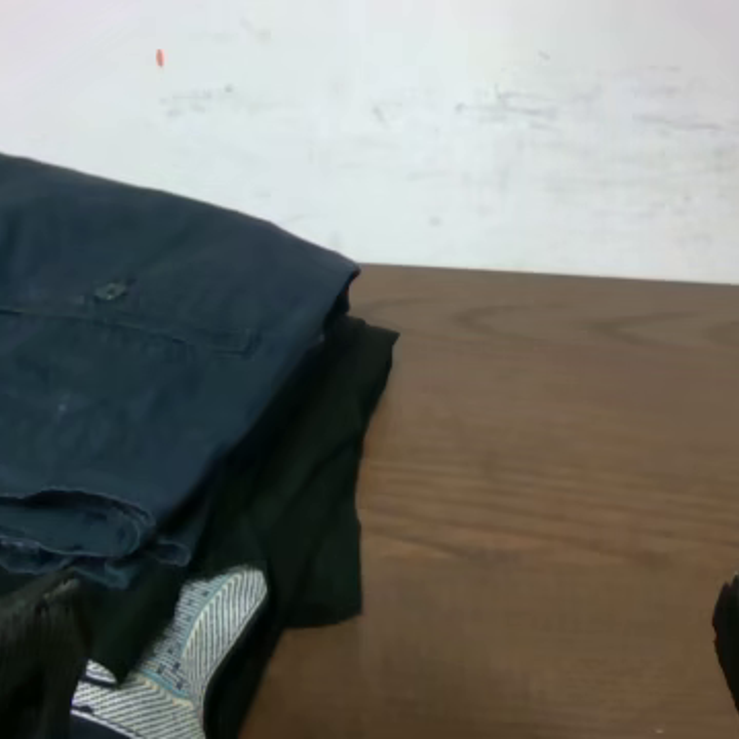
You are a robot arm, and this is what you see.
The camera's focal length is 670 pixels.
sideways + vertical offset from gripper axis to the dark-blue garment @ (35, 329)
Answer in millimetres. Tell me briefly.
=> The gripper should go 152 mm left and 32 mm down.
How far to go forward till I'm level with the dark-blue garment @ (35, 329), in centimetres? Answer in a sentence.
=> Moving straight along its axis, the tool tip reaches the level of the dark-blue garment @ (35, 329) after 18.1 cm.
